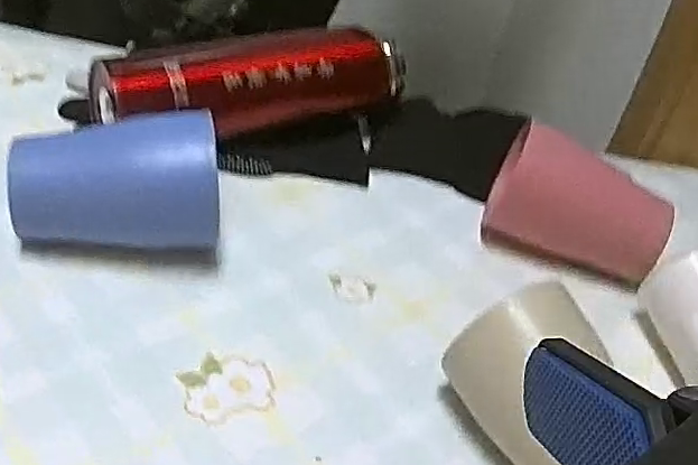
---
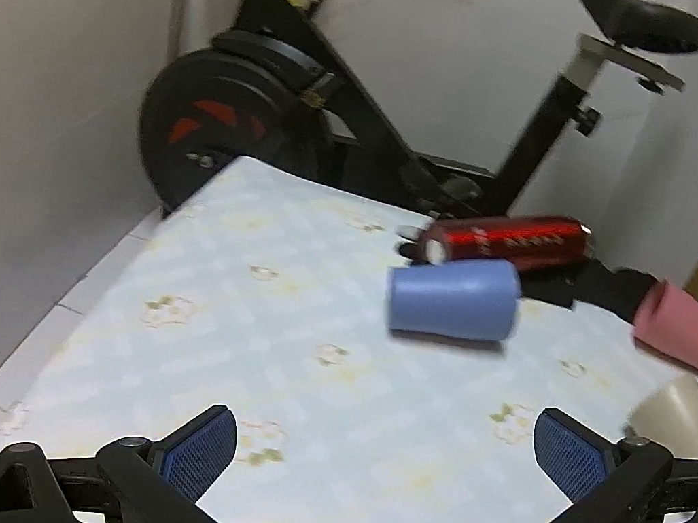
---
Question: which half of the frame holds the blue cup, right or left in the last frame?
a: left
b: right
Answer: b

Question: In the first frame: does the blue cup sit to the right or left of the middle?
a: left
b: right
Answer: a

